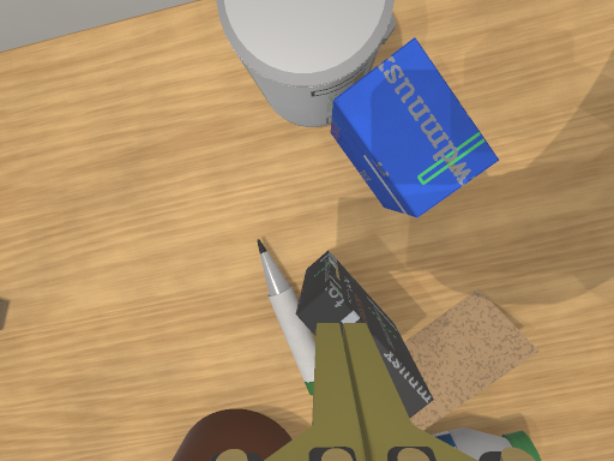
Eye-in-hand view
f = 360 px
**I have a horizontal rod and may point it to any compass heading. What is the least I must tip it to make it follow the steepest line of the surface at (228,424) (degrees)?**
90°

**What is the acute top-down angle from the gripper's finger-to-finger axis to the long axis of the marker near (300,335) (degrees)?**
68°

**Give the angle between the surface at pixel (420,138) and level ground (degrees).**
0°

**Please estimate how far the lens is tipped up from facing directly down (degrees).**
7°

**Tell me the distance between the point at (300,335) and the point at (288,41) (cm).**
18.7 centimetres

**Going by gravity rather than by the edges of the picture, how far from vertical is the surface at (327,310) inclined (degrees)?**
90°

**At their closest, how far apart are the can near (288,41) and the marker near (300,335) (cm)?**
8.5 centimetres

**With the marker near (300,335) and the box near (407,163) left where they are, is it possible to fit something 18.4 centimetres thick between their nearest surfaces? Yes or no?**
No

